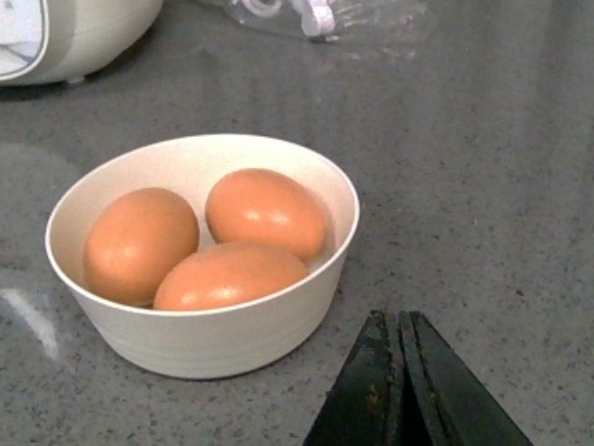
Measured in 3D, the distance from pixel column 198, row 168 to pixel column 566, row 240 is 17 centimeters.
The distance from the camera to pixel column 423, row 192 is 35 centimeters.
Seen from the camera, pixel column 423, row 178 lies at a depth of 36 centimeters.
The front-to-back separation from pixel column 431, row 363 back to pixel column 293, row 168 is 20 centimeters.
The camera is separated from pixel column 566, row 240 by 31 centimeters.
Pixel column 198, row 168 has a depth from the camera of 30 centimeters.
From the lens, pixel column 225, row 222 is about 27 centimeters away.
